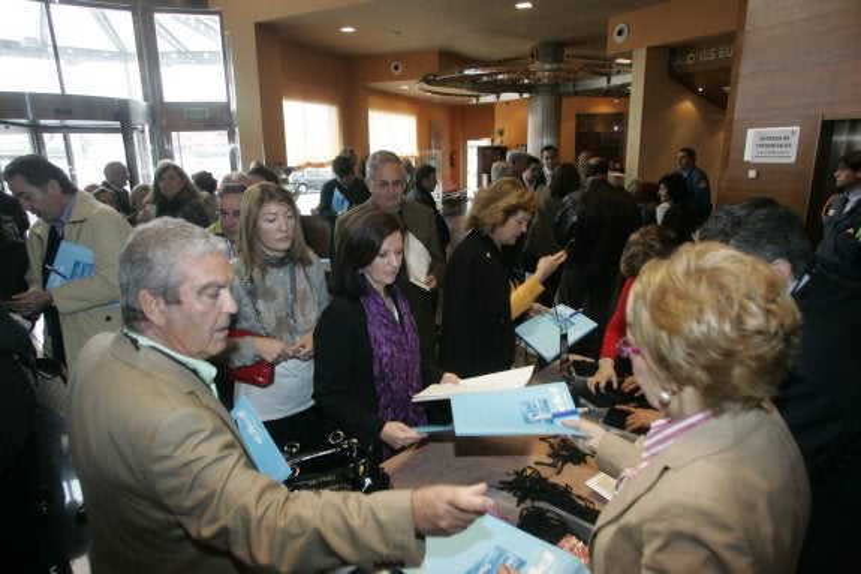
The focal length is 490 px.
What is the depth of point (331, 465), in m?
1.472
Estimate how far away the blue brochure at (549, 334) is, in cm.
230.9
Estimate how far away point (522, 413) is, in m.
1.404
